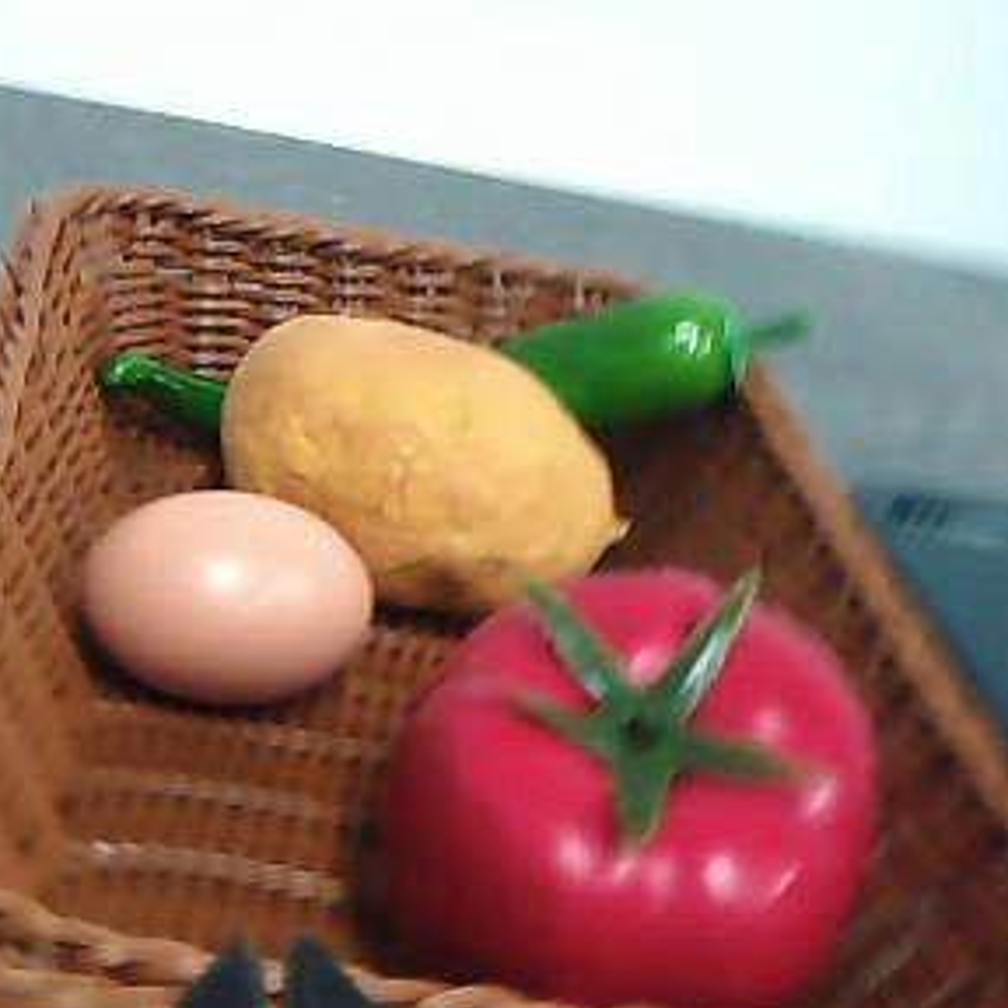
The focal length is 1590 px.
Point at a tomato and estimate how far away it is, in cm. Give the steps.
Position in the image: (624, 817)
Opposite edges: (385, 768), (874, 807)
Apparent size = √((874 - 385)² + (807 - 768)²) = 491 px
Real size ≈ 7.6 cm
Distance from the camera = focal length · real size / apparent size = 1590 · 7.6 / 491 = 24.6 cm
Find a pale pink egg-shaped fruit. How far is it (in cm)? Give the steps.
Position in the image: (229, 596)
Opposite edges: (85, 596), (372, 596)
Apparent size = 372 - 85 = 287 px
Real size ≈ 5.9 cm
Distance from the camera = focal length · real size / apparent size = 1590 · 5.9 / 287 = 32.7 cm
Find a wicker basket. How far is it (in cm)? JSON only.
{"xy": [43, 841], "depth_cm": 28.1}
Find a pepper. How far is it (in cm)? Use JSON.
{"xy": [642, 358], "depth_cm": 39.6}
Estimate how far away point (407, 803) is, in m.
0.254
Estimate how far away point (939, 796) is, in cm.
28.1
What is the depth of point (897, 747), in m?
0.295
